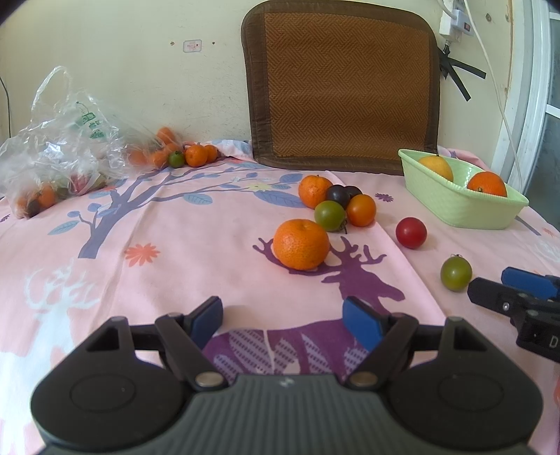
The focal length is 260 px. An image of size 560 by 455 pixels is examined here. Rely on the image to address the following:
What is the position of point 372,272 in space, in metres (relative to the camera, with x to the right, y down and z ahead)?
(0.067, 0.025, 0.195)

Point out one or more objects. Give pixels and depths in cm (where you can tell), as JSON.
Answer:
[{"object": "brown woven mat", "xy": [345, 87], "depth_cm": 40.2}, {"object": "clear plastic bag", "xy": [59, 146]}, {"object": "red tomato", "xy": [411, 232], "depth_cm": 21.2}, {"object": "light green bowl", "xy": [466, 206], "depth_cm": 23.9}, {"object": "green tomato", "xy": [456, 273], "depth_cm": 17.0}, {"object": "mandarin", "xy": [301, 244], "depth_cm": 18.1}]

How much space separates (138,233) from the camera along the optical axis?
218 mm

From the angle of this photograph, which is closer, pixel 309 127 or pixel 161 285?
pixel 161 285

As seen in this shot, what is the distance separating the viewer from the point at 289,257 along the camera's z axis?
0.602ft

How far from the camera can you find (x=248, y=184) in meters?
0.323

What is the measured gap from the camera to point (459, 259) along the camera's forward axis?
0.174 m

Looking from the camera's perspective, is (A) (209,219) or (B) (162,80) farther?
(B) (162,80)

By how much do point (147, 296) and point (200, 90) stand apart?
0.392m

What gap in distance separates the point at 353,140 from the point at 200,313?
1.455 ft

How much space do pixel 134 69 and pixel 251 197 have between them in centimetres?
36.3

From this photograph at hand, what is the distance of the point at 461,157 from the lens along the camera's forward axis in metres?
0.483

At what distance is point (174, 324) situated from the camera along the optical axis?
8.8 cm

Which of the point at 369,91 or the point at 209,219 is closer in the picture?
the point at 209,219

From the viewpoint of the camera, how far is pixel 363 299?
17.1 cm

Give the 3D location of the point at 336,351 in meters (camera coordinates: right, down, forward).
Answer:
(0.029, 0.063, 0.138)

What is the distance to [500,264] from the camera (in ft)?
0.681

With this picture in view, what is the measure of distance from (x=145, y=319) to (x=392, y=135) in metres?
0.509
